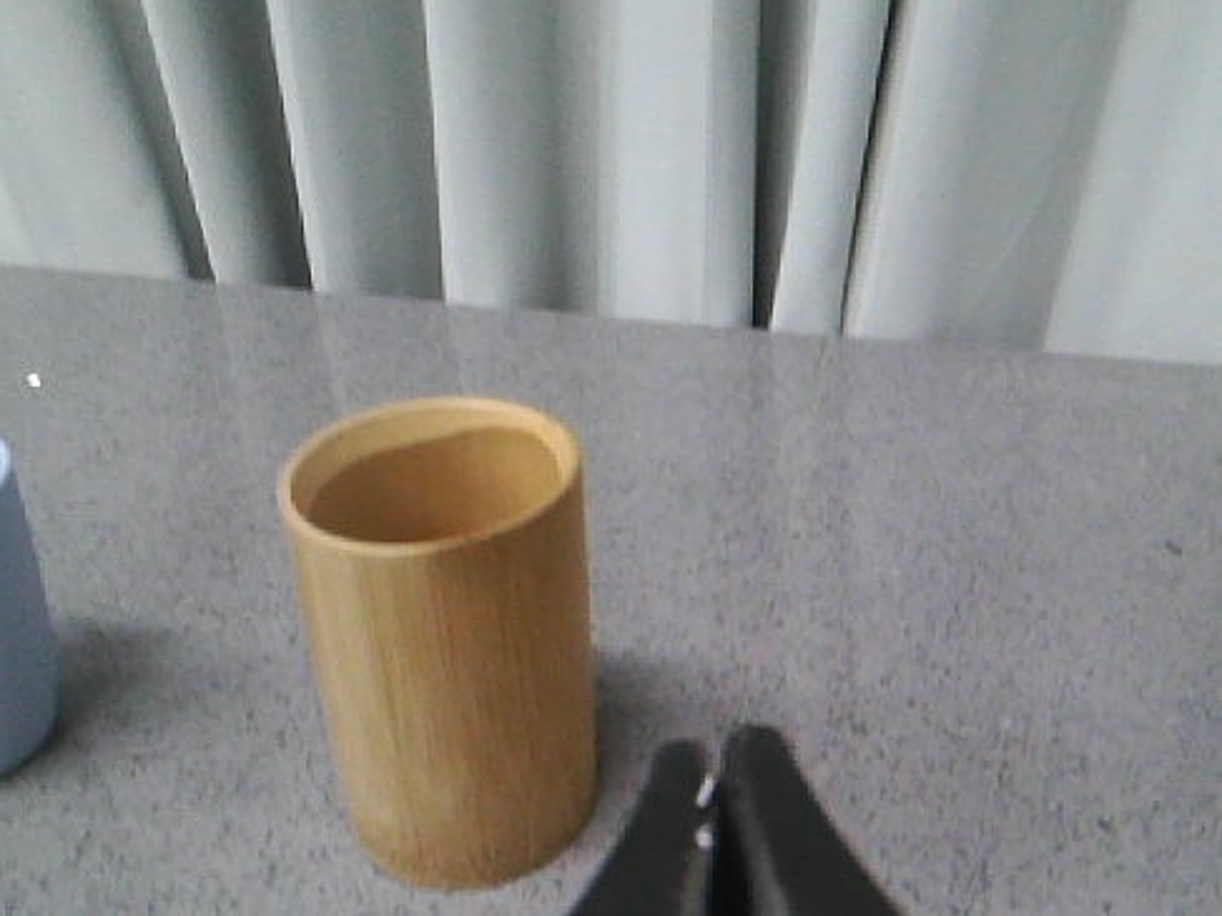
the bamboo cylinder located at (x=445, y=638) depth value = 31.6cm.
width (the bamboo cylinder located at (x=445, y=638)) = 7.6cm.
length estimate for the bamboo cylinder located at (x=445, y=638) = 14.5cm.
